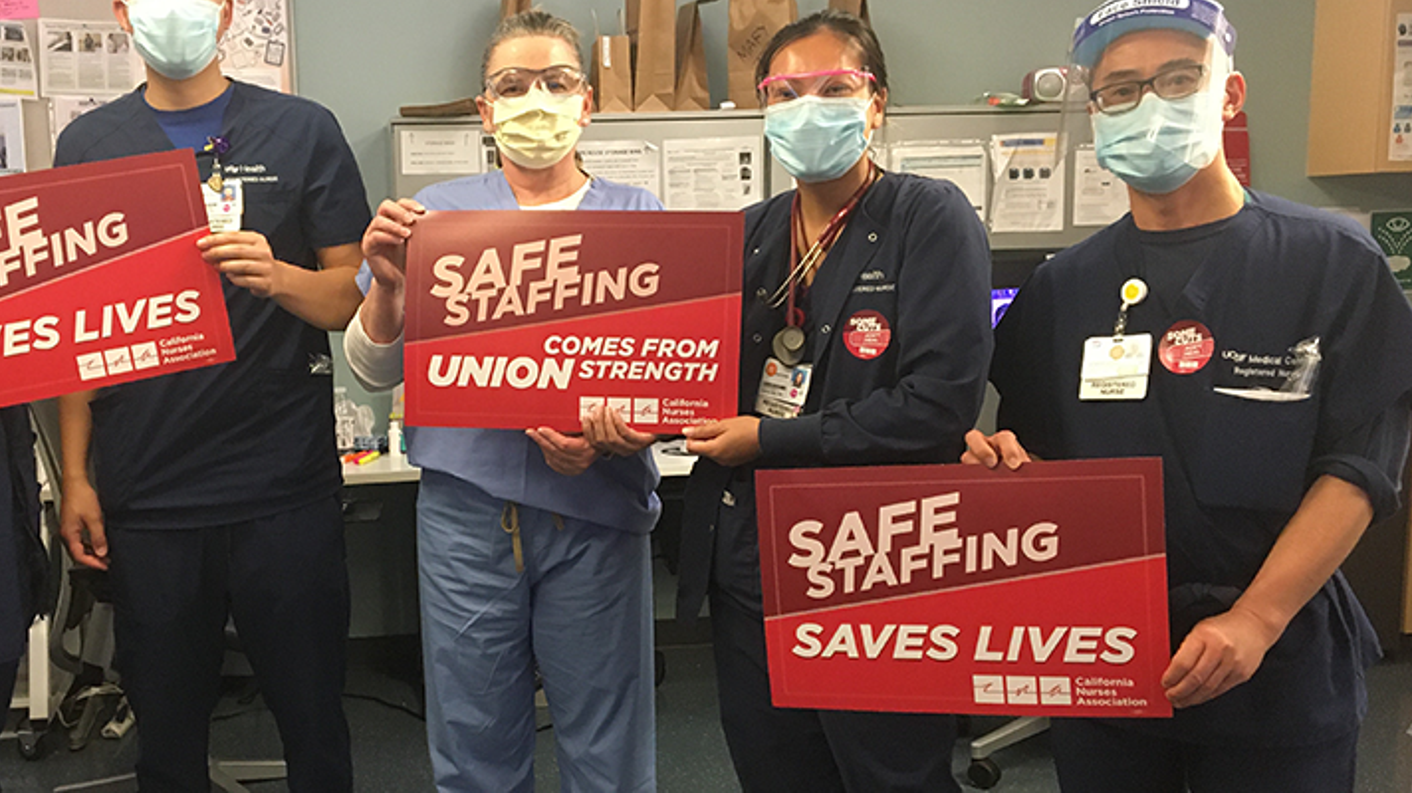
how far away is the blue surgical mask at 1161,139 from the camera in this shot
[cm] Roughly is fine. 119 cm
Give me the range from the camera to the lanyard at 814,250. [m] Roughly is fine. 1.35 m
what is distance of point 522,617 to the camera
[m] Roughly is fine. 1.48 m
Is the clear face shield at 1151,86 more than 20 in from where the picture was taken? yes
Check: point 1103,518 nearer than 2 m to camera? yes
